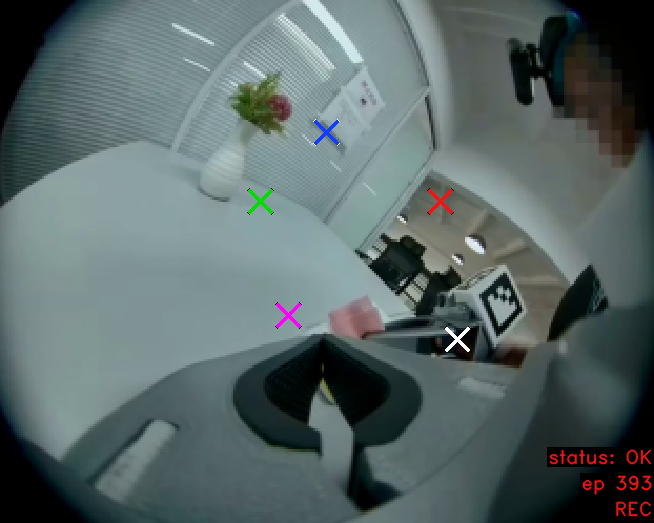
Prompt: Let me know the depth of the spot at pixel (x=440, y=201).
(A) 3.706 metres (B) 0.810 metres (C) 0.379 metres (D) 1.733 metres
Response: A

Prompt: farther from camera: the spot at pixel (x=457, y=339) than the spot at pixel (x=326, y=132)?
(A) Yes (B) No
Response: B

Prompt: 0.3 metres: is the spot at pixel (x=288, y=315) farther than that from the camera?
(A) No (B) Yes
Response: A

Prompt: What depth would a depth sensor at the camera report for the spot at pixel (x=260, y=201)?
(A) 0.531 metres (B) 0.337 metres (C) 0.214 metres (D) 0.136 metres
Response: A

